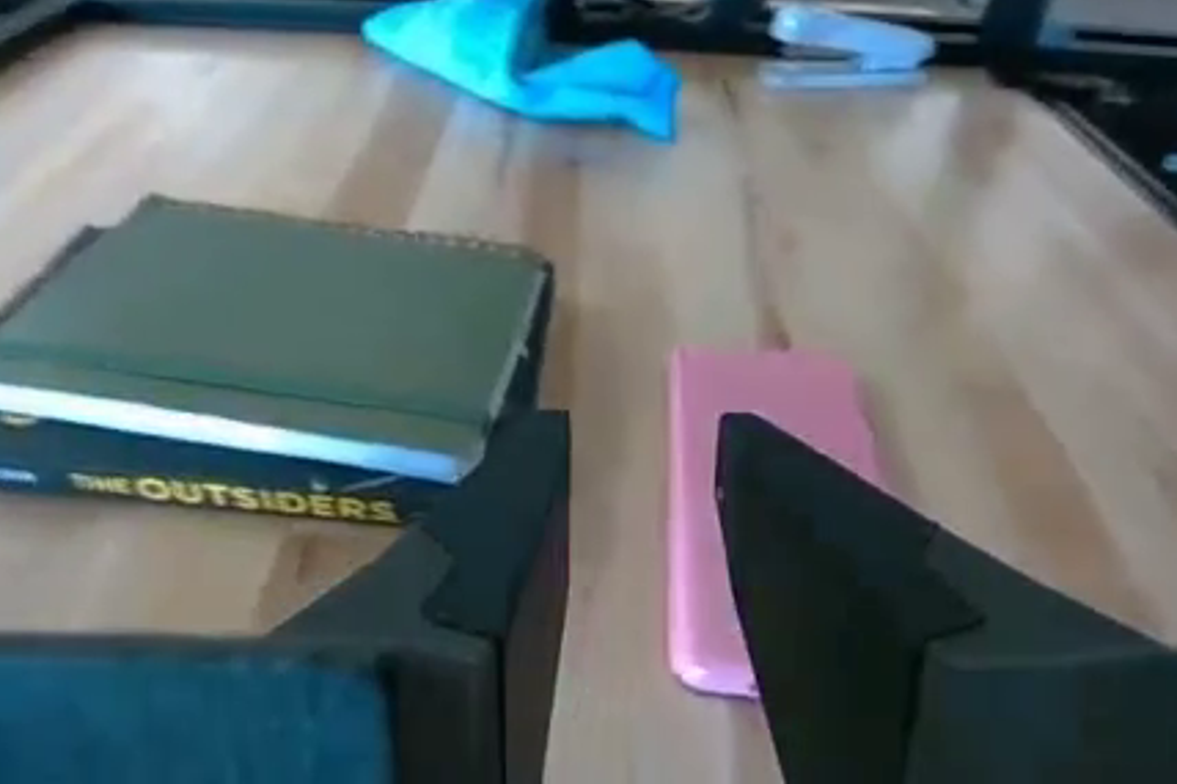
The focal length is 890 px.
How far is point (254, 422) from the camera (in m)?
0.278
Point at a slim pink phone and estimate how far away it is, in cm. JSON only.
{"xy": [790, 386], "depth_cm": 35.0}
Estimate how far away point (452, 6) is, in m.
0.617
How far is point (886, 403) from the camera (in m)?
0.346
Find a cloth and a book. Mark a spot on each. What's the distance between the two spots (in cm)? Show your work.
Cloth: pixel (455, 31), depth ≈ 60.5 cm
Book: pixel (235, 328), depth ≈ 31.3 cm
Gap across the image ≈ 19.6 cm
Depth gap = 60.5 - 31.3 = 29.2 cm
Straight-line distance = √(gap across the image² + depth gap²) = √(19.6² + 29.2²) = 35.2 cm
